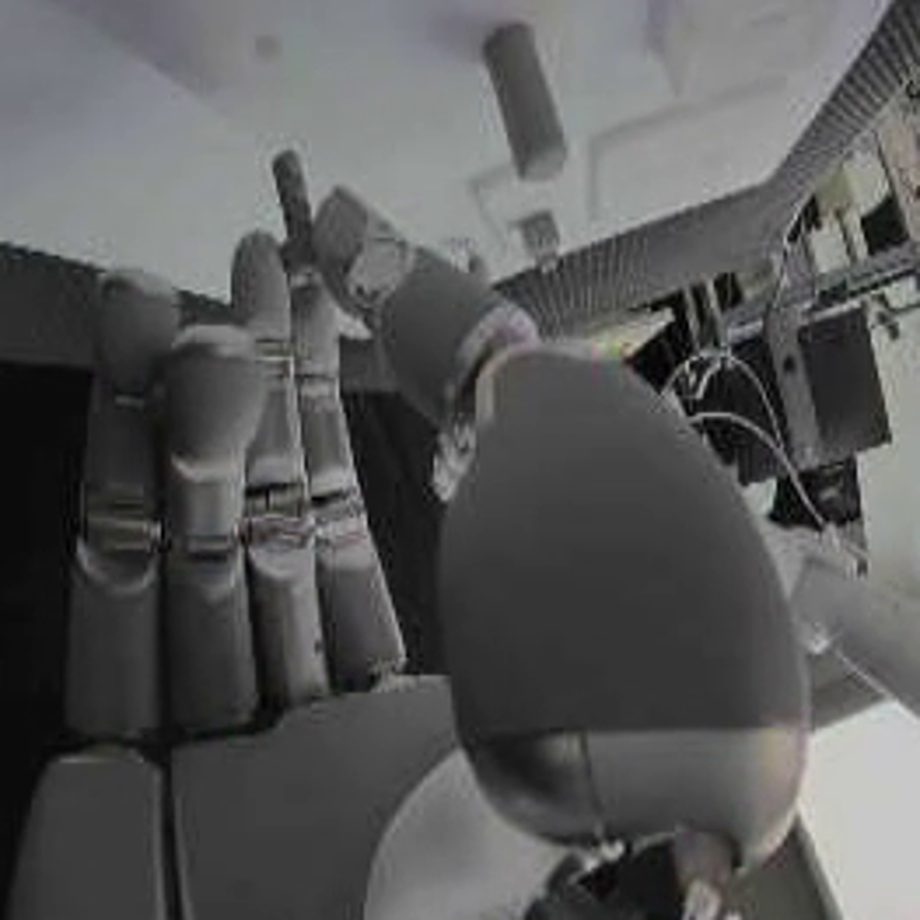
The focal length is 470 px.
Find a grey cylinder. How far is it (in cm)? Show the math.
Pixel: (536, 141)
Edges: (503, 25), (546, 177)
Apparent span = sqrt((546 - 503)^2 + (177 - 25)^2) = 158 px
Physical span: about 4.3 cm
Distance from the camera = focal length * physical span / apparent span = 470 * 4.3 / 158 = 12.8 cm
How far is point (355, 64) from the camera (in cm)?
12.6
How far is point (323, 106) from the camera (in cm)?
13.9
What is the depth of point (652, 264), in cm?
47.0
